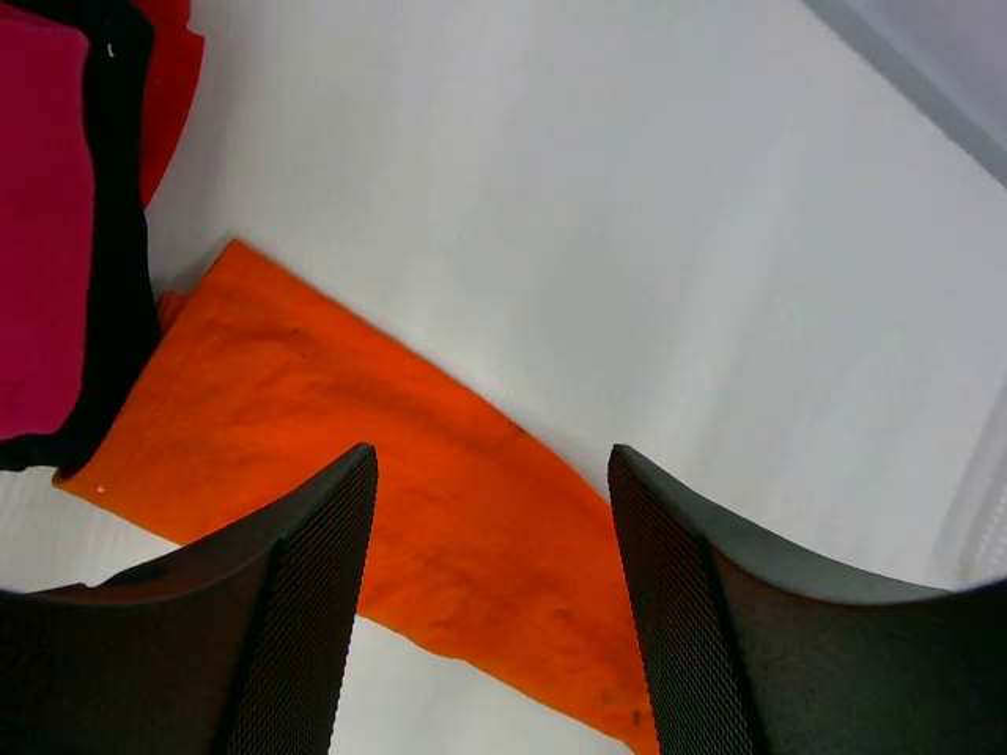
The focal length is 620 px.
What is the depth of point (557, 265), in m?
0.359
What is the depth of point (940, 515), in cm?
53.7
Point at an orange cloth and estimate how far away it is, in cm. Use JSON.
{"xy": [494, 570], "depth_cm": 38.1}
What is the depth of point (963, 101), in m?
0.437
